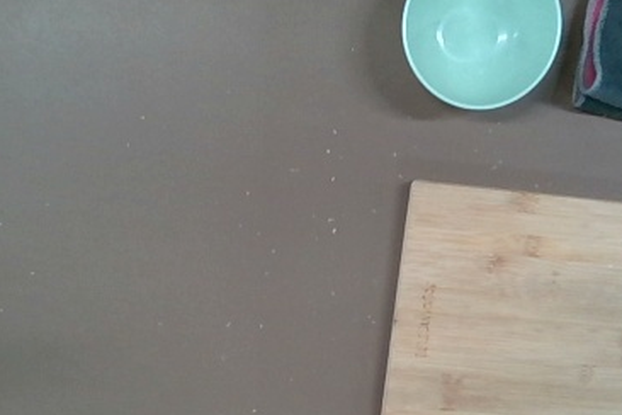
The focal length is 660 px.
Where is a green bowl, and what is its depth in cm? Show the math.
Location: (481, 21)
Endpoints: (403, 25), (561, 25)
Span in pixels = 561 − 403 = 158 px
Physical span ≈ 11.8 cm
Depth = focal length × physical span / span in pixels = 660 × 11.8 / 158 = 49.3 cm
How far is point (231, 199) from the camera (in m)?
0.57
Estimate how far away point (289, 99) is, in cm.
55.0
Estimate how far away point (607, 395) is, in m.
0.60
